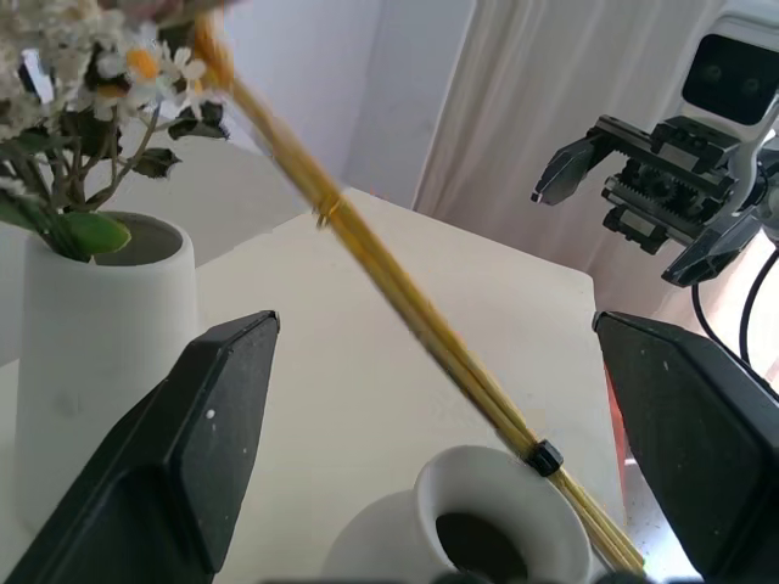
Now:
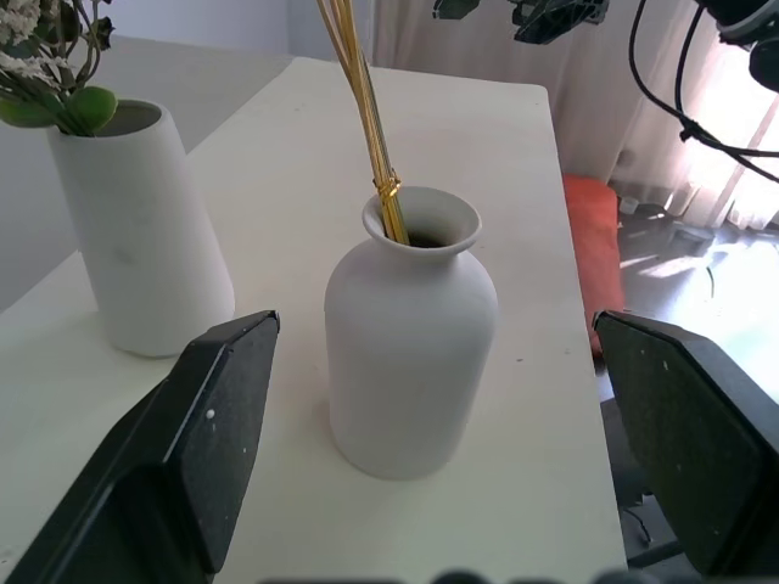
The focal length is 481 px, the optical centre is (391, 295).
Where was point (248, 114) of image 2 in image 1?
[285, 237]
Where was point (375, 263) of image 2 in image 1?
[408, 562]
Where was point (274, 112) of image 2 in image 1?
[312, 241]
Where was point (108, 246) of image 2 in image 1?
[54, 396]
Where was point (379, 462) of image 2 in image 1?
out of view
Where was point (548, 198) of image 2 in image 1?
[590, 410]
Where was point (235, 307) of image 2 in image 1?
hidden
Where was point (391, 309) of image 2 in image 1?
out of view
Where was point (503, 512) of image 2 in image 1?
out of view
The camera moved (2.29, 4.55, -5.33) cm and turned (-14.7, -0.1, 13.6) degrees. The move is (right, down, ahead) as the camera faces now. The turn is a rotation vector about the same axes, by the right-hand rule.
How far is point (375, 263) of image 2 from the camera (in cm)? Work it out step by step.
Same point in image 1: (408, 562)
Lens distortion: small
With the camera's turn undone = (408, 562) rotated by (14.7, 0.1, -13.6) degrees = (450, 409)
Parallax in y = 409 − 263 = 146 px
Pixels from centre = 409 − 295 = 114 px
Depth = (focal length × move down − pixels from centre × move ahead) / parallax = (481 × 4.55 − 114 × (-5.33)) / 146 = (2188.55 − (-607.62)) / 146 = 2796.17 / 146 = 19.2 cm
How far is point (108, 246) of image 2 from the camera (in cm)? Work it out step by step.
Same point in image 1: (54, 396)
Lens distortion: small
With the camera's turn undone = (54, 396) rotated by (14.7, 0.1, -13.6) degrees = (86, 345)
Parallax in y = 345 − 246 = 99 px
Pixels from centre = 345 − 295 = 50 px
Depth = (focal length × move down − pixels from centre × move ahead) / parallax = (481 × 4.55 − 50 × (-5.33)) / 99 = (2188.55 − (-266.5)) / 99 = 2455.05 / 99 = 24.8 cm
